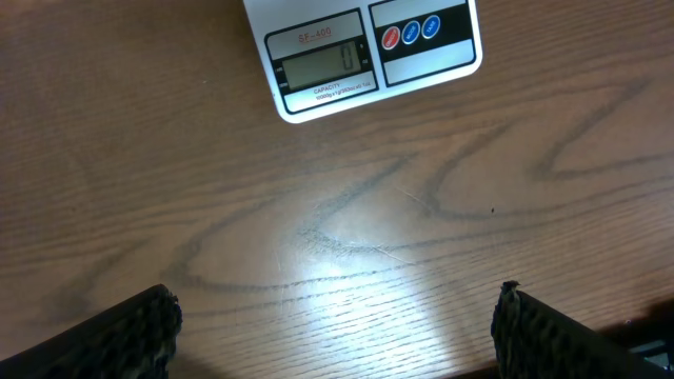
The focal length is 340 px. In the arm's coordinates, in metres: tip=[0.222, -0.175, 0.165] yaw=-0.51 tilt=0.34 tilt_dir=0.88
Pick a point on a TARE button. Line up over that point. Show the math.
TARE button: pixel (432, 24)
Going straight down, the gripper lands at: (323, 206)
Offset right in the picture ~ 0.074 m
Offset up in the picture ~ 0.131 m
Picture right, in the arm's axes = (cos(yaw), sin(yaw)) = (cos(-0.51), sin(-0.51)) = (0.873, -0.488)
Picture up, in the arm's axes = (-sin(yaw), cos(yaw)) = (0.488, 0.873)
Move = offset right * picture right + offset up * picture up = 0.074 * (0.873, -0.488) + 0.131 * (0.488, 0.873) = (0.129, 0.078) m
New position = tip + move = (0.222, -0.175) + (0.129, 0.078) = (0.351, -0.097) m
Distance to move = sqrt(0.129**2 + 0.078**2) = 0.151 m
Lined up already (within 0.02 m)? 0.151 >= 0.02, so no
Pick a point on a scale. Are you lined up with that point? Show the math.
Scale: pixel (354, 52)
Going straight down, the gripper lands at: (323, 206)
Offset right in the picture ~ 0.020 m
Offset up in the picture ~ 0.111 m
Picture right, in the arm's axes = (cos(yaw), sin(yaw)) = (cos(-0.51), sin(-0.51)) = (0.873, -0.488)
Picture up, in the arm's axes = (-sin(yaw), cos(yaw)) = (0.488, 0.873)
Move = offset right * picture right + offset up * picture up = 0.020 * (0.873, -0.488) + 0.111 * (0.488, 0.873) = (0.072, 0.087) m
New position = tip + move = (0.222, -0.175) + (0.072, 0.087) = (0.294, -0.088) m
Distance to move = sqrt(0.072**2 + 0.087**2) = 0.113 m
Lined up (within 0.02 m)? 0.113 >= 0.02, so no
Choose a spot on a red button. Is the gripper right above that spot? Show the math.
Red button: pixel (392, 36)
Going straight down, the gripper lands at: (323, 206)
Offset right in the picture ~ 0.046 m
Offset up in the picture ~ 0.122 m
Picture right, in the arm's axes = (cos(yaw), sin(yaw)) = (cos(-0.51), sin(-0.51)) = (0.873, -0.488)
Picture up, in the arm's axes = (-sin(yaw), cos(yaw)) = (0.488, 0.873)
Move = offset right * picture right + offset up * picture up = 0.046 * (0.873, -0.488) + 0.122 * (0.488, 0.873) = (0.100, 0.084) m
New position = tip + move = (0.222, -0.175) + (0.100, 0.084) = (0.322, -0.091) m
Distance to move = sqrt(0.100**2 + 0.084**2) = 0.131 m
Lined up (within 0.02 m)? 0.131 >= 0.02, so no
